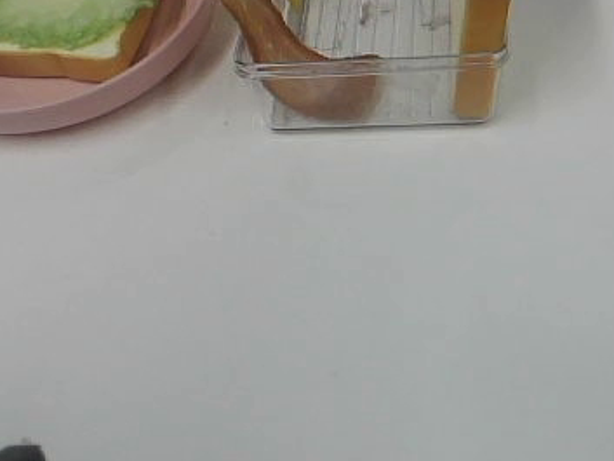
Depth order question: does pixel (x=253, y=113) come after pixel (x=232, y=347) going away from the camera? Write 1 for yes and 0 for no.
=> 1
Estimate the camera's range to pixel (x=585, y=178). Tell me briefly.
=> The camera is separated from pixel (x=585, y=178) by 41.1cm.
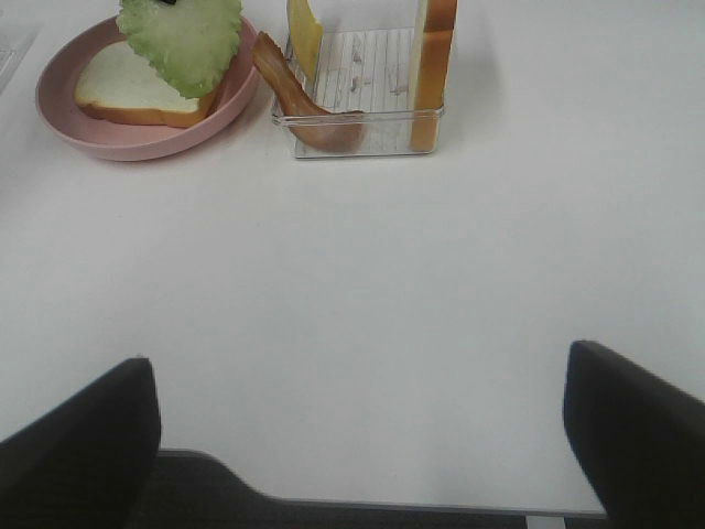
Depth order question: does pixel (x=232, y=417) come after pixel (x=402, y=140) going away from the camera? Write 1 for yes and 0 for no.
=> 0
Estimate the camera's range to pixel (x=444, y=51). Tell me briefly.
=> The camera is separated from pixel (x=444, y=51) by 36.6cm.
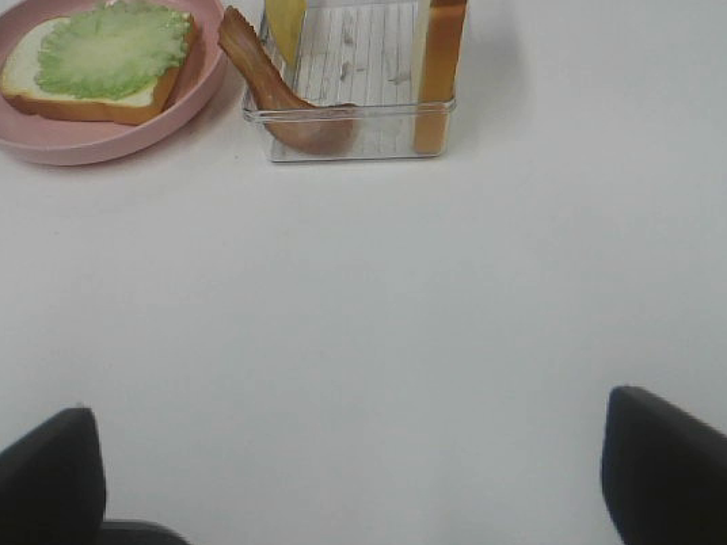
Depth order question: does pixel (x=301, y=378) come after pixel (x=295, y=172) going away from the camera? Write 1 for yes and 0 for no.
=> 0
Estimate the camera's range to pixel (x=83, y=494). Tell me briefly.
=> The camera is separated from pixel (x=83, y=494) by 11.0cm.
